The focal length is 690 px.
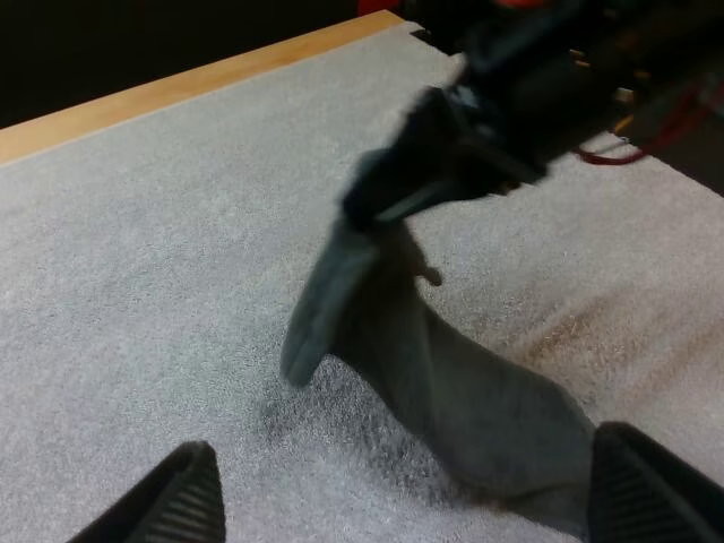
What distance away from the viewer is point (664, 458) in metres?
0.084

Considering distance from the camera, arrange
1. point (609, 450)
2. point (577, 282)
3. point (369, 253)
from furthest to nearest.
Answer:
point (577, 282) → point (369, 253) → point (609, 450)

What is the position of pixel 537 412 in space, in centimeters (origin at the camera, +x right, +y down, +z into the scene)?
(8.0, 6.4, 34.6)

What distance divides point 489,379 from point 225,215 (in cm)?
21.3

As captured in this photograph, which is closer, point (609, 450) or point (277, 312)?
point (609, 450)

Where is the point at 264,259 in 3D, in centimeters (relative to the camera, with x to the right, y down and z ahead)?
(-7.2, -1.5, 43.8)

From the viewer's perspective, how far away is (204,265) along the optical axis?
0.431m

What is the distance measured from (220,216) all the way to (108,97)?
159mm

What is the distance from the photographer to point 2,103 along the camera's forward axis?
2.057 ft

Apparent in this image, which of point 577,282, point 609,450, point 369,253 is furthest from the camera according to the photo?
point 577,282

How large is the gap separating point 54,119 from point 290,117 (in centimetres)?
17.1

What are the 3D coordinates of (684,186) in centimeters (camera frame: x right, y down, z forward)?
(22.5, -7.2, 50.8)

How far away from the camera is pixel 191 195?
470 millimetres

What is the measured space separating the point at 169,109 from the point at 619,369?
0.373 meters

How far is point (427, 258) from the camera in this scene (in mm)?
444

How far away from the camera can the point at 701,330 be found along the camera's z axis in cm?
41.4

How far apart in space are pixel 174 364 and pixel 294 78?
28.8 centimetres

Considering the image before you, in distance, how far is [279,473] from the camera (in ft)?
1.133

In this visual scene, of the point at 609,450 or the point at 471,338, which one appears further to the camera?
the point at 471,338

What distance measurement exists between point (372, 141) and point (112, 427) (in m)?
0.279

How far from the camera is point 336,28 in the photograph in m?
0.635

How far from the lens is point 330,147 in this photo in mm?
515

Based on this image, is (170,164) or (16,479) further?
(170,164)
